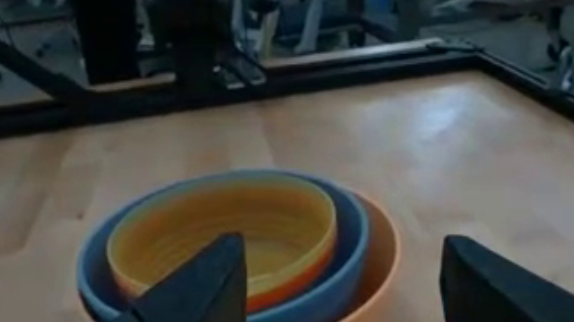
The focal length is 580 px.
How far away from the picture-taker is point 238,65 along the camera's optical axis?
71.8 cm

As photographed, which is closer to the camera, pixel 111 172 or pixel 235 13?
pixel 111 172

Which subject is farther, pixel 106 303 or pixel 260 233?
pixel 260 233

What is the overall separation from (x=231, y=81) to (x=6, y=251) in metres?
0.355

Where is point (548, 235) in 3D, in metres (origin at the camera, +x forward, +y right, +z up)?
(0.410, 0.184, -0.052)

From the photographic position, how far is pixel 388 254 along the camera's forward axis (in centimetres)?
28.7

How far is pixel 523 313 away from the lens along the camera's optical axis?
7.2cm

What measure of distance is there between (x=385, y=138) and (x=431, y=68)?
0.222m

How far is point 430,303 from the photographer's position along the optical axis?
355mm

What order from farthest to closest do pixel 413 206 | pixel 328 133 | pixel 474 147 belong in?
pixel 328 133
pixel 474 147
pixel 413 206

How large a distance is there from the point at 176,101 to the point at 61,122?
141 millimetres

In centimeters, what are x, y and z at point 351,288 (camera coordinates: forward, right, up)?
(26.2, 2.9, -5.8)

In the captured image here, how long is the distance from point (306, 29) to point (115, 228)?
6.800ft

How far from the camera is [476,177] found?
49.5cm

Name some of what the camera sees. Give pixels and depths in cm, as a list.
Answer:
- yellow-orange bowl (272, 224): 34.4 cm
- orange outer bowl (369, 305): 25.5 cm
- blue bowl (320, 305): 24.8 cm

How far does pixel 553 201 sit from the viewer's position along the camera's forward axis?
0.449 m

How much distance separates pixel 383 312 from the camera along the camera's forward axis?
350 mm

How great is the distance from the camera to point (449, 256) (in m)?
0.099
